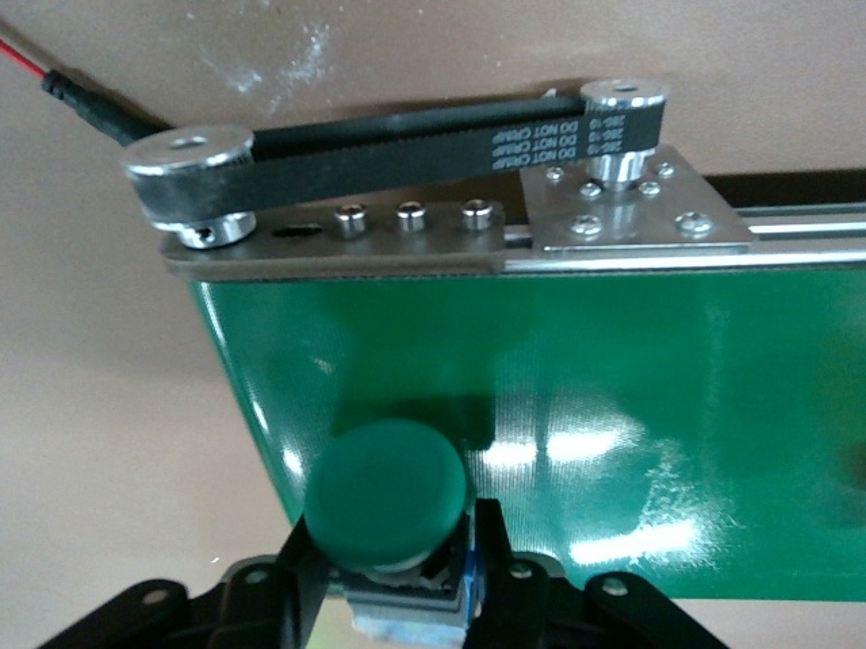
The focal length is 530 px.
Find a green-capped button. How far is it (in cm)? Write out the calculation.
Pixel: (386, 487)
Edge pixels: (306, 495), (464, 495)
Span in pixels = 464 - 306 = 158 px
Physical span: about 3.8 cm
Depth = focal length * physical span / span in pixels = 530 * 3.8 / 158 = 12.7 cm
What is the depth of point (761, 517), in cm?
16.3
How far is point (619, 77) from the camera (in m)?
0.154
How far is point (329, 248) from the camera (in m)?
0.119
